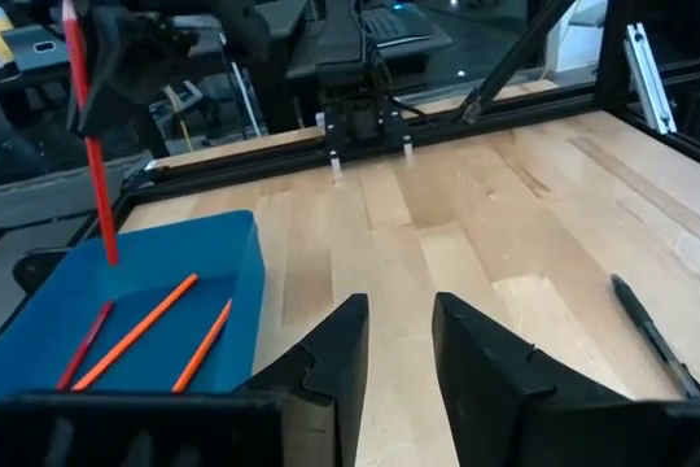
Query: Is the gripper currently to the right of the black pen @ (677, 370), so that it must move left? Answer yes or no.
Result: No
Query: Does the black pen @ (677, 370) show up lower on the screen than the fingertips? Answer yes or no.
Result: Yes
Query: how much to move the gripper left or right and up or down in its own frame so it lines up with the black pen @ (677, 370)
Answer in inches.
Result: Right 7.6 in; down 4.5 in
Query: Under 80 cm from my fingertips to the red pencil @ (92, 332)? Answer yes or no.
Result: Yes
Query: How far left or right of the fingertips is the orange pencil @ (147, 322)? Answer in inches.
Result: Left 8.2 in
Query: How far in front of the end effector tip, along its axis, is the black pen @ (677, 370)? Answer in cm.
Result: Roughly 12.6 cm
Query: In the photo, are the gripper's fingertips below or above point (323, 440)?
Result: Above
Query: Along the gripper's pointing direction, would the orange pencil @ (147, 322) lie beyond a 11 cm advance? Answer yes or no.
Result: Yes
